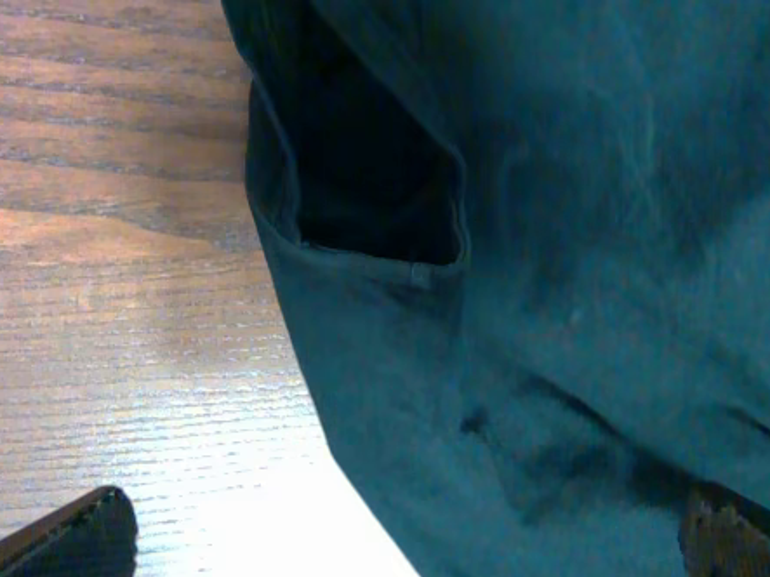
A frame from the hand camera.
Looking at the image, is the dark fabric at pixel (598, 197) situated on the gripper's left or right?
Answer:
Right.
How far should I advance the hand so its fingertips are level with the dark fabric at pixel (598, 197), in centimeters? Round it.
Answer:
Approximately 14 centimeters.
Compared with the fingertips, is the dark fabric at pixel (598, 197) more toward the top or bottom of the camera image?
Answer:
Top.
